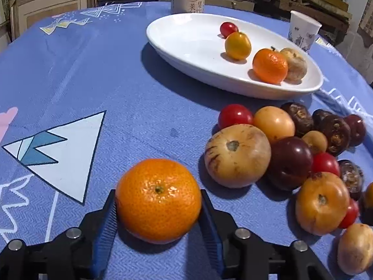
required jaw opening for the mandarin at pixel <158, 199> (inches) ... 1.7
the mandarin at pixel <158, 199> vs the blue cloth at pixel <94, 86> nearer ... mandarin
